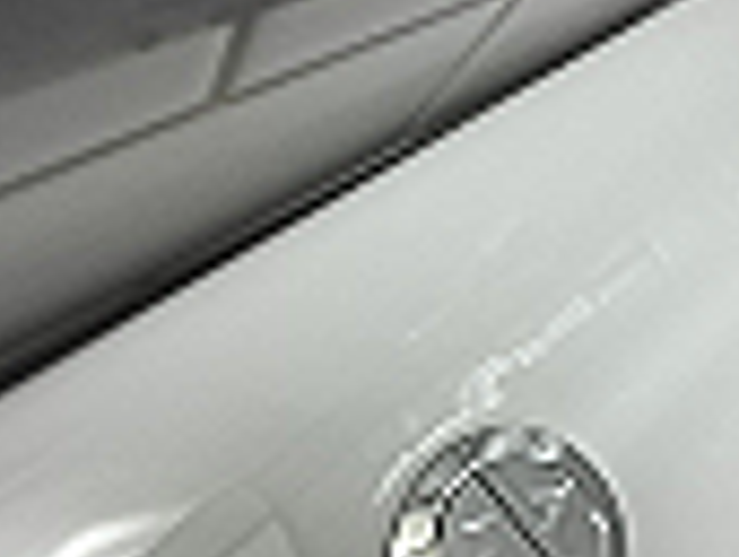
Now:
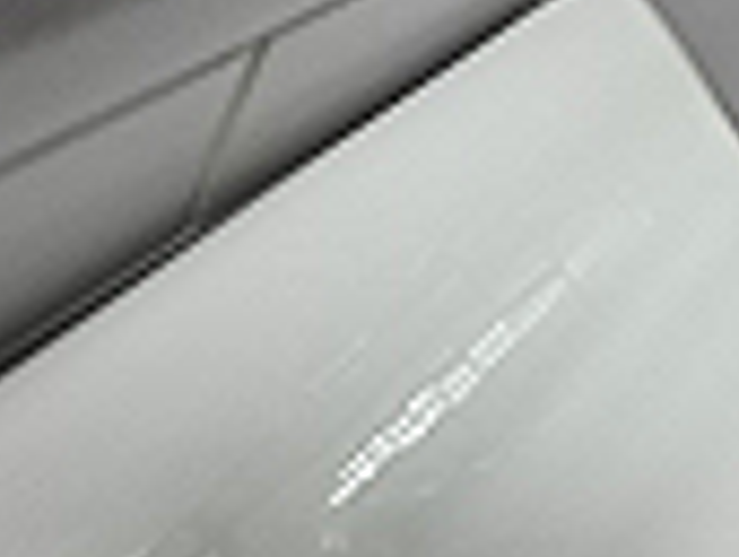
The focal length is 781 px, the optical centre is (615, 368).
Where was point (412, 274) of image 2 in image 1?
[584, 205]
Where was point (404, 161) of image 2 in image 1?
[581, 111]
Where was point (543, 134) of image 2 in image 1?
[690, 104]
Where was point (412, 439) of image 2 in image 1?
[578, 340]
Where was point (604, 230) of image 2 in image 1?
[736, 192]
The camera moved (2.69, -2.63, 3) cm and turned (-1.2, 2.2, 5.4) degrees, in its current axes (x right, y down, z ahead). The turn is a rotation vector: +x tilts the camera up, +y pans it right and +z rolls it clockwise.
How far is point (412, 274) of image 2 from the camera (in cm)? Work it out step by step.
Same point in image 1: (584, 205)
Lens distortion: small
Without the rotation = (584, 205) rotated by (1.2, -2.2, -5.4) degrees = (538, 193)
Parallax in x = 538 - 412 = 126 px
Pixels from centre = 538 - 615 = -77 px
Depth = (focal length * move right - pixels from centre * move ahead) / parallax = (781 * 2.69 - (-77) * 3) / 126 = (2100.89 - (-231)) / 126 = 2331.89 / 126 = 18.5 cm
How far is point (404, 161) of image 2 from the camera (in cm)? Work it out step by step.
Same point in image 1: (581, 111)
Lens distortion: small
Without the rotation = (581, 111) rotated by (1.2, -2.2, -5.4) degrees = (525, 98)
Parallax in x = 525 - 404 = 121 px
Pixels from centre = 525 - 615 = -90 px
Depth = (focal length * move right - pixels from centre * move ahead) / parallax = (781 * 2.69 - (-90) * 3) / 121 = (2100.89 - (-270)) / 121 = 2370.89 / 121 = 19.6 cm
